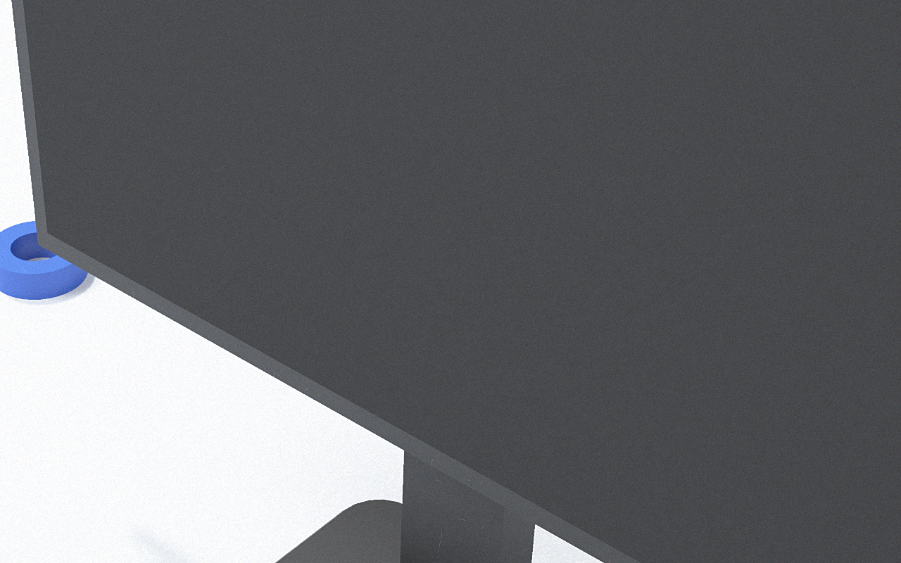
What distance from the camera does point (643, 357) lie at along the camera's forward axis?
2.109 ft

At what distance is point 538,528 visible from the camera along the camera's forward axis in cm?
92.6

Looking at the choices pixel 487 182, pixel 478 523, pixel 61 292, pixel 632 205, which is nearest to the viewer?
pixel 632 205

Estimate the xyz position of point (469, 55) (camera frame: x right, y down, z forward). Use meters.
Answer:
(0.007, -0.081, 0.633)

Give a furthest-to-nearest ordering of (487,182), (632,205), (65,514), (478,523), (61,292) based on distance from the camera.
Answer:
(61,292)
(65,514)
(478,523)
(487,182)
(632,205)

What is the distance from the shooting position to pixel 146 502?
930mm

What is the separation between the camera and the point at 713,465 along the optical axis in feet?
2.112

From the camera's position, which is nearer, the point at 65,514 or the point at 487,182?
the point at 487,182

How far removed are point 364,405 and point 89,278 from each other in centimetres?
38.6

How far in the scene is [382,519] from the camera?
0.912 meters

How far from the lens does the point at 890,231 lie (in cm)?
55.1

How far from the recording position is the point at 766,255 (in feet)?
1.924

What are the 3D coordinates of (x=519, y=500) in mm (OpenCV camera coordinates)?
(28, 89, 723)

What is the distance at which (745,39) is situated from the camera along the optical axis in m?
0.555

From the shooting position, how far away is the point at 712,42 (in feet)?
1.848

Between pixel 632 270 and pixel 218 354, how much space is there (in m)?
0.458

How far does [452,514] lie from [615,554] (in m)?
0.097

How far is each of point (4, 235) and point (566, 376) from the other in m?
0.533

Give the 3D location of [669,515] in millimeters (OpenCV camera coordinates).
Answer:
(83, 88, 670)

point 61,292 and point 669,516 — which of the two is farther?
point 61,292

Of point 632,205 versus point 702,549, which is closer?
point 632,205

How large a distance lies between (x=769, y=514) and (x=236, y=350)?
10.83 inches

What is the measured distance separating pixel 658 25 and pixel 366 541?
404 millimetres
